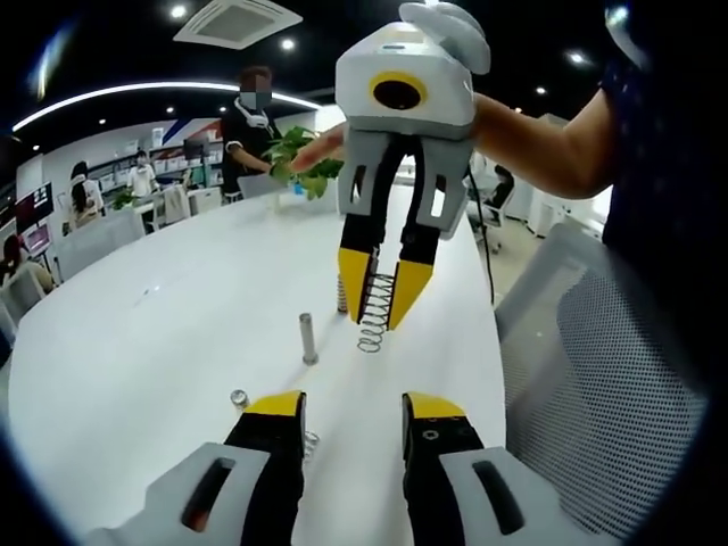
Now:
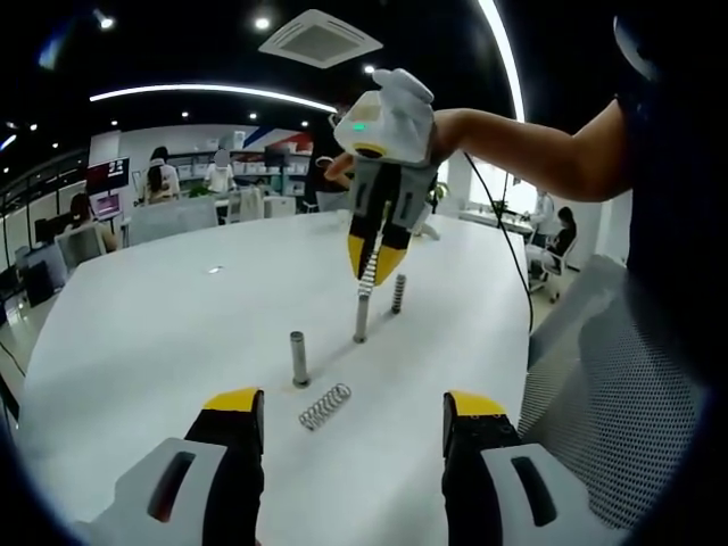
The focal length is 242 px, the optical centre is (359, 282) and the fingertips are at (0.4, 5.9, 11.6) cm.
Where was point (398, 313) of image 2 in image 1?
[346, 314]
